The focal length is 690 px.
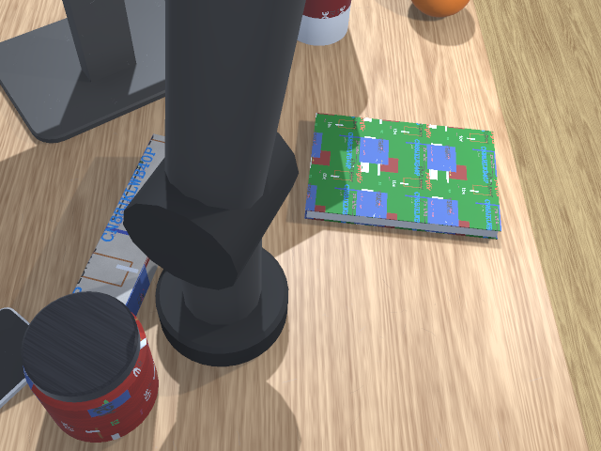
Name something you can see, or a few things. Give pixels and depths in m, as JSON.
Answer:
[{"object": "book", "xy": [404, 176], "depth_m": 0.699}, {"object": "jar", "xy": [90, 365], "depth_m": 0.480}]

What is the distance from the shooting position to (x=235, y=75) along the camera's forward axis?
0.332 meters

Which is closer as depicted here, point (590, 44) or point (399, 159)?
point (399, 159)

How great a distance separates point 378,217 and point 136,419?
0.289 m

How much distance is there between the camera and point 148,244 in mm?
474

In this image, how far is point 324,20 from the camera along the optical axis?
2.605ft

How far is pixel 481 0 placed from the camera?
7.428 ft

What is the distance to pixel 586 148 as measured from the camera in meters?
1.917

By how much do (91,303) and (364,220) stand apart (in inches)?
11.09

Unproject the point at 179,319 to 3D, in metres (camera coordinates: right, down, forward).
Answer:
(-0.101, 0.079, 0.574)

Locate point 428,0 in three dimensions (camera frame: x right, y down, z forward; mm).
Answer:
(153, -268, 822)

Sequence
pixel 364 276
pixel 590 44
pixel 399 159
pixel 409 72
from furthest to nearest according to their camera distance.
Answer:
pixel 590 44
pixel 409 72
pixel 399 159
pixel 364 276

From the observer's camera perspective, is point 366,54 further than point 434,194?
Yes

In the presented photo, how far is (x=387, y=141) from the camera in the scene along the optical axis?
72.4 centimetres

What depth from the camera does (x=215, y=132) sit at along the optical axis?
369 mm

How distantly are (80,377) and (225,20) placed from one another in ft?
0.941

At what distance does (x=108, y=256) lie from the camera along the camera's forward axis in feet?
1.982

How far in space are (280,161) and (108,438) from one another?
0.849 ft
